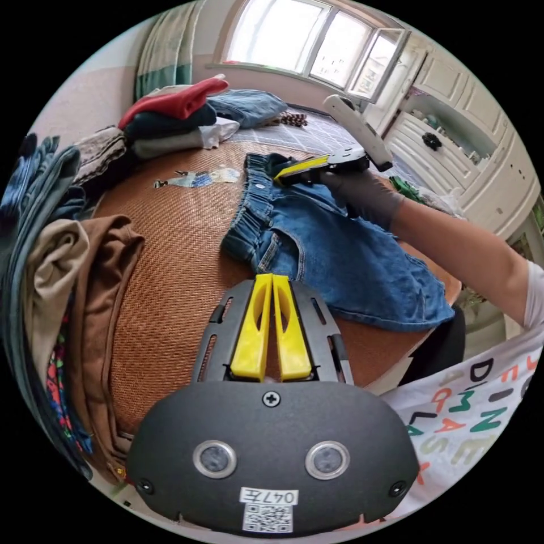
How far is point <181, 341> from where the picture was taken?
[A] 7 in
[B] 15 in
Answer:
[A] 7 in
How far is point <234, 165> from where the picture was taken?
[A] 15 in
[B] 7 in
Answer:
[A] 15 in
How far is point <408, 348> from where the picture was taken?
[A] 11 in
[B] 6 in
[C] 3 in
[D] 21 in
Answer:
[A] 11 in
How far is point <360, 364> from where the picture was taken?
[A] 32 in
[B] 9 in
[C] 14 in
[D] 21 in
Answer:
[B] 9 in
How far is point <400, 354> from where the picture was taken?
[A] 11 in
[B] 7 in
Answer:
[A] 11 in
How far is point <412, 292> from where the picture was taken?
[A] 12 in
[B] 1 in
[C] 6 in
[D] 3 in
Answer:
[A] 12 in
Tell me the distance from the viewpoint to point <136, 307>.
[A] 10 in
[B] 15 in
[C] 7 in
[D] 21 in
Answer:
[C] 7 in
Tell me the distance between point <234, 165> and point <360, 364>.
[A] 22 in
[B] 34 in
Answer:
[A] 22 in
